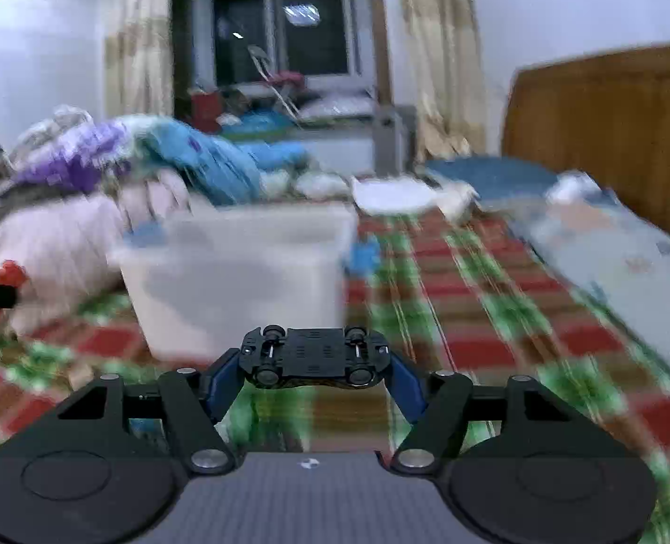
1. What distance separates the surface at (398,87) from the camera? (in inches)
I'd estimate 77.1 in.
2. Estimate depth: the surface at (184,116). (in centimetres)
Maybe 216.6 cm.
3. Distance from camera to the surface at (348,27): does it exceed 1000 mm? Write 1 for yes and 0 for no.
1
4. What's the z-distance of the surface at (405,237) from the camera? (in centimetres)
I'd say 76.9 cm.
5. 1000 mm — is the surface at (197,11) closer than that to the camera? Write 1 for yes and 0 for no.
0
